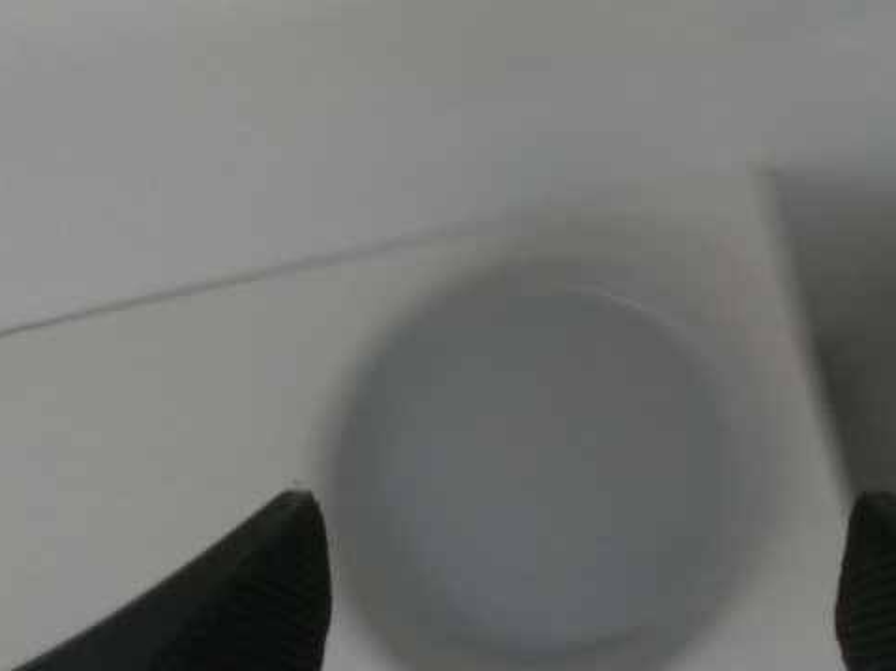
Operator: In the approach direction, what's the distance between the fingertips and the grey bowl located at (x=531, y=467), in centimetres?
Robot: 22.9 centimetres.
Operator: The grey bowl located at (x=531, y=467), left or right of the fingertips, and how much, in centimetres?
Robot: 0.8 centimetres left.
